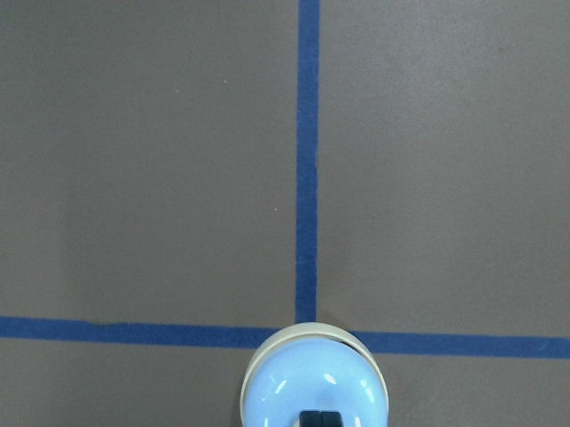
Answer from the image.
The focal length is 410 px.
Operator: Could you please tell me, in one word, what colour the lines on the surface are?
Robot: Blue
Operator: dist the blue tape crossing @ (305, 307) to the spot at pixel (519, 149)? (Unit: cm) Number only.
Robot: 12.4
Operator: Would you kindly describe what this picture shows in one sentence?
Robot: A shiny, round, light blue object with a pale rim and a small black part at the bottom edge of the view sits on a grey-brown surface marked with dark blue lines.
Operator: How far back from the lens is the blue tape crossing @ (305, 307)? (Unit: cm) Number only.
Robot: 19.2
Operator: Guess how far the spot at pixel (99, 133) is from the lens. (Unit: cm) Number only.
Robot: 19.6
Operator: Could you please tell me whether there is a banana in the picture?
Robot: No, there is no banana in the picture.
